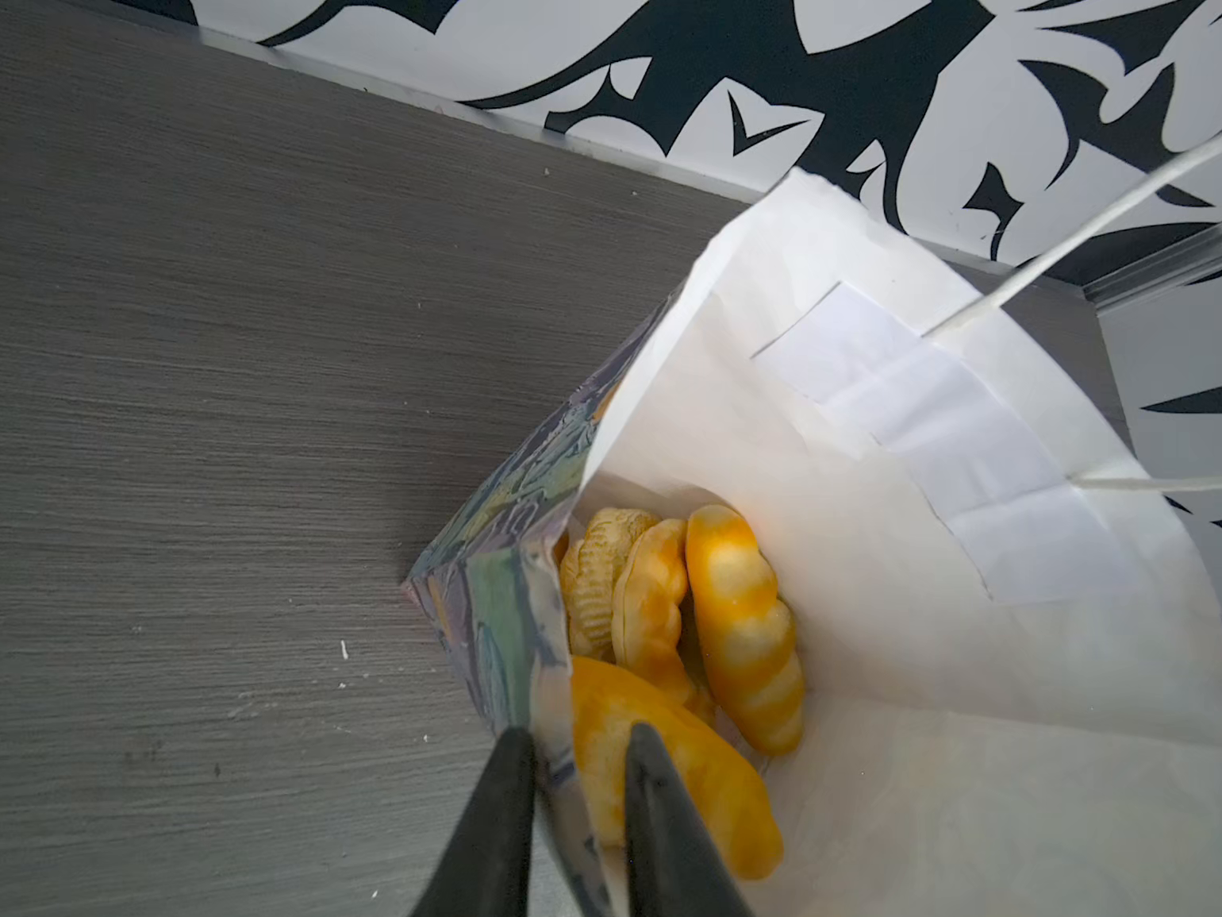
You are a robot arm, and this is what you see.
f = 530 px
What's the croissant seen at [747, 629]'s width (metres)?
It measures about 0.05 m.
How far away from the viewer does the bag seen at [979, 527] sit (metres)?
0.17 m or so.
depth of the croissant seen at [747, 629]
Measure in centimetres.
Depth: 24 cm.
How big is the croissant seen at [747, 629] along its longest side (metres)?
Probably 0.11 m.
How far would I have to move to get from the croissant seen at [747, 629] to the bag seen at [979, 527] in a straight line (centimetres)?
It's about 10 cm.
